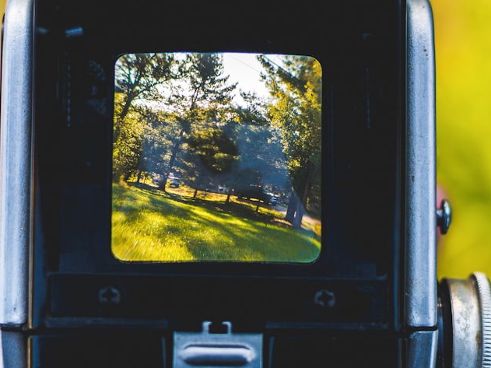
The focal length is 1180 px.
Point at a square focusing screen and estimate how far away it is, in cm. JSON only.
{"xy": [216, 157], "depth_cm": 28.2}
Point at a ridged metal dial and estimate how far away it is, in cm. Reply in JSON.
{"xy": [468, 345], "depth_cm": 29.2}
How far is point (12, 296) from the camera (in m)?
0.280
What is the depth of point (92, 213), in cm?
28.0
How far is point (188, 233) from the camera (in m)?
0.286
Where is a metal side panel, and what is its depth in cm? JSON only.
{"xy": [15, 162], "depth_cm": 28.0}
